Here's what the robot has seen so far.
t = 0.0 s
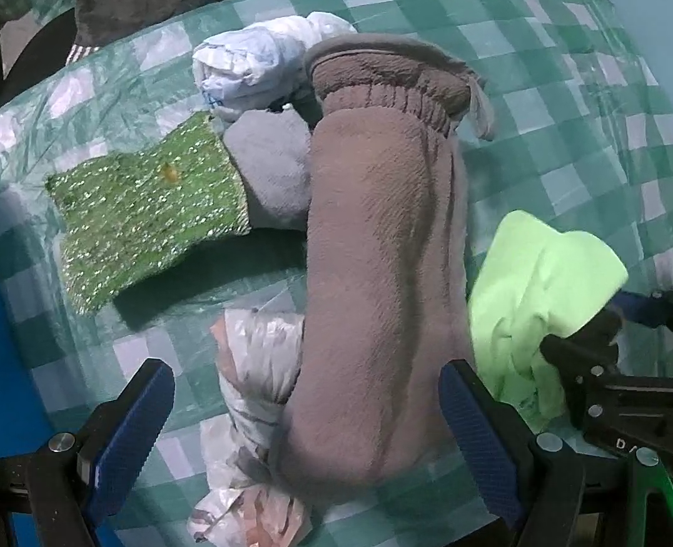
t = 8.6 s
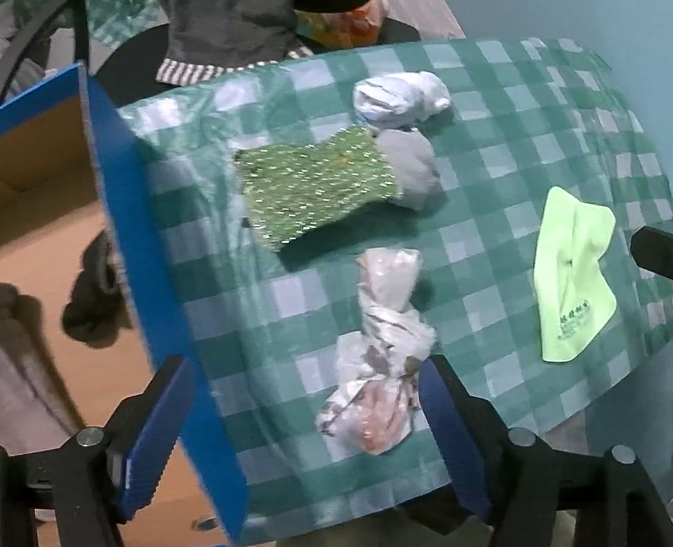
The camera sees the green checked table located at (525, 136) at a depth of 13.1 in.
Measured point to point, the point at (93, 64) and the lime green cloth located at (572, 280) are 57.3 in apart.
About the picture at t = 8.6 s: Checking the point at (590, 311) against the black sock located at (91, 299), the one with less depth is the black sock located at (91, 299).
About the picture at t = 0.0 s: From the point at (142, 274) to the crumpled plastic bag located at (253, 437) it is 3.5 in.
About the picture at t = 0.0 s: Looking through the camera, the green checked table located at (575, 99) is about 9.1 in away.
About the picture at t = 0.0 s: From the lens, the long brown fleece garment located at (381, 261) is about 5.3 in away.
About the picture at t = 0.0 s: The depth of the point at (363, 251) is 5.3 in.
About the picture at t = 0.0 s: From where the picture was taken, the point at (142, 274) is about 6.2 in away.
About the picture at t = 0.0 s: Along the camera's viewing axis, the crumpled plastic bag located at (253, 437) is 6.2 in out.
